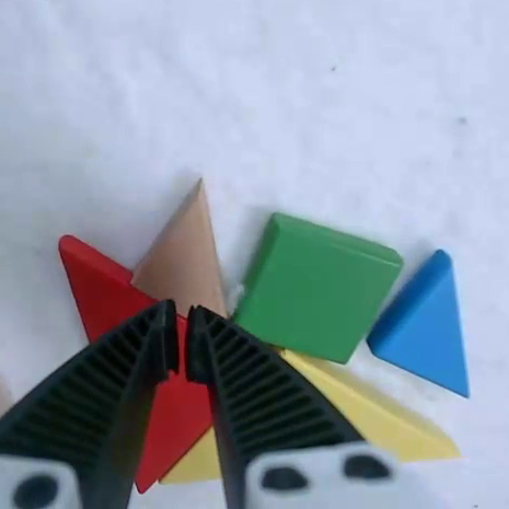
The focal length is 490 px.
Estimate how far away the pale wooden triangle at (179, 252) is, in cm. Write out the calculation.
Physical size ≈ 2.2 cm
Edges: (141, 258), (215, 247)
Apparent size = √((215 - 141)² + (258 - 247)²) = 75 px
Depth = focal length · physical size / apparent size = 490 · 2.2 / 75 = 14.4 cm
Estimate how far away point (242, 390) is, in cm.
9.6
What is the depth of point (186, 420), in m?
0.161
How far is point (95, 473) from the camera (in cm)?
7.9
